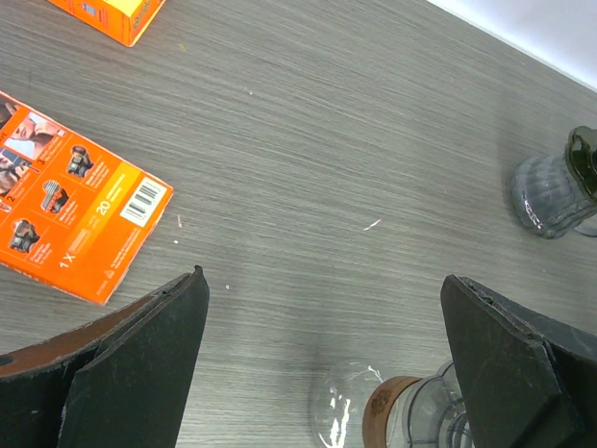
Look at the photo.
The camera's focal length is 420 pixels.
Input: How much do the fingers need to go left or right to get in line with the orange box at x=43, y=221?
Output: 19.5 centimeters left
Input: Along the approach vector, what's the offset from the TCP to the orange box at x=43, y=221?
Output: ~10.4 centimeters
